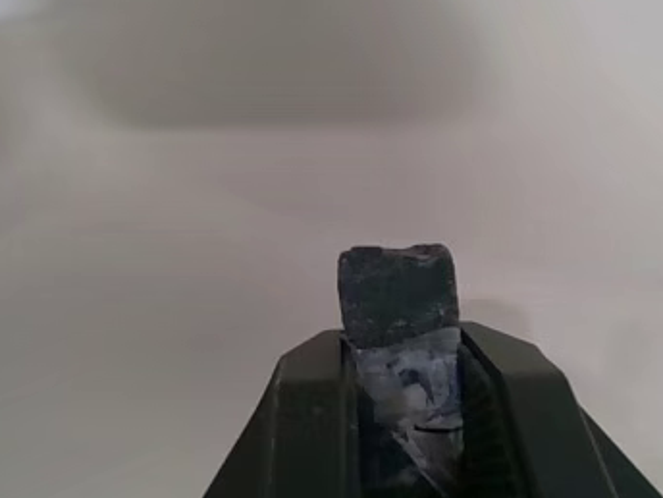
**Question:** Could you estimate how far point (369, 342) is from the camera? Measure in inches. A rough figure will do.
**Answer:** 3 inches.

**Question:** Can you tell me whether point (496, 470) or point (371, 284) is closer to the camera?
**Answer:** Point (496, 470).

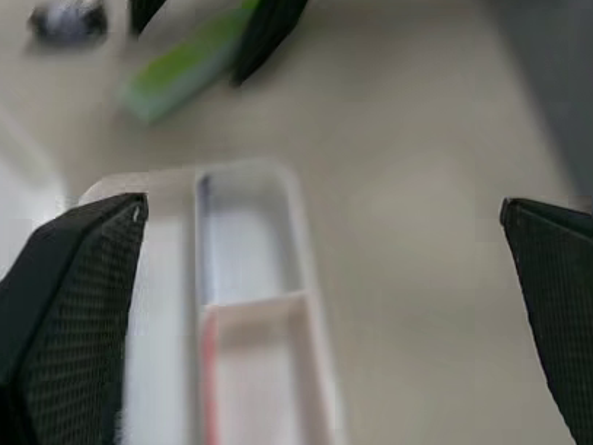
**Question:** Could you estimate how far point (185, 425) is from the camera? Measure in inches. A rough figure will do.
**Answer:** 8 inches.

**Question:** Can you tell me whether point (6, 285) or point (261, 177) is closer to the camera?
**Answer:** Point (6, 285).

